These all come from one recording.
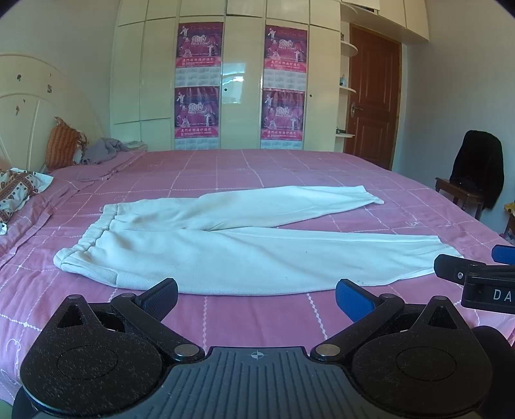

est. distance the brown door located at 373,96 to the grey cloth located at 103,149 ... 2941 millimetres.
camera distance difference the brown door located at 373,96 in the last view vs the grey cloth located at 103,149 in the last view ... 1328 millimetres.
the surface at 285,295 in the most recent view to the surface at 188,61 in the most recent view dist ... 2065 millimetres.
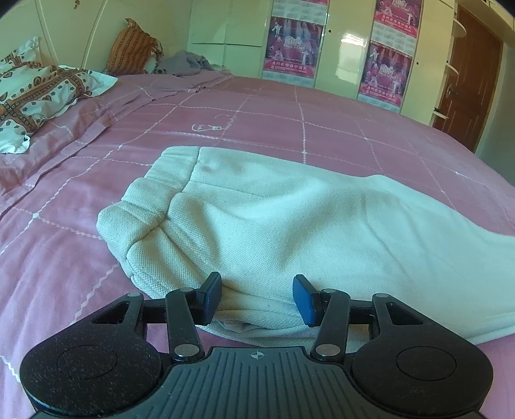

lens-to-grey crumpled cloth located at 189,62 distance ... 950 millimetres.
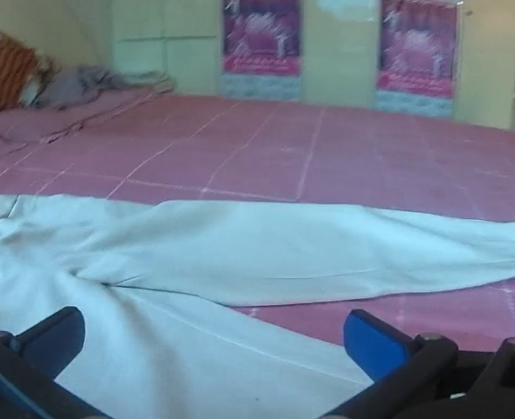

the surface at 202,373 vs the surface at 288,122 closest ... The surface at 202,373.
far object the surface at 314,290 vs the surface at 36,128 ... The surface at 36,128.
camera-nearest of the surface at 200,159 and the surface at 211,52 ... The surface at 200,159.
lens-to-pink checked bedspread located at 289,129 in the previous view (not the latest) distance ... 476 millimetres.
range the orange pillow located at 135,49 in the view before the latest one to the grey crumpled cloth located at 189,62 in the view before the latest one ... 317 millimetres.
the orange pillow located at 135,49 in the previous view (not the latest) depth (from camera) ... 688 millimetres.
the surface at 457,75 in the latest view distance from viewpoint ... 1747 millimetres.
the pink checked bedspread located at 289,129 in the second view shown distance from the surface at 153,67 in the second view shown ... 810 millimetres.
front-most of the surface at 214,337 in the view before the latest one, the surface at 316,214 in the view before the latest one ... The surface at 214,337 in the view before the latest one.
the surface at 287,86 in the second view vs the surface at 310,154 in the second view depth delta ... 651 millimetres.
